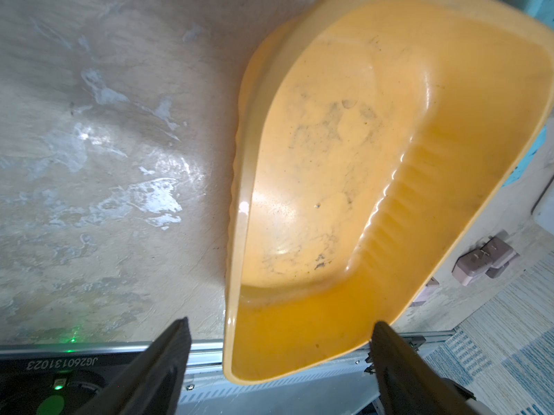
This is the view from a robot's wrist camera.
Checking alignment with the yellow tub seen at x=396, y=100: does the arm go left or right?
Right.
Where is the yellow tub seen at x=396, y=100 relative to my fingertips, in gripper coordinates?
Right: 75 mm; up: 75 mm; forward: 107 mm.
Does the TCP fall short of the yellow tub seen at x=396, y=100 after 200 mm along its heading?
No.
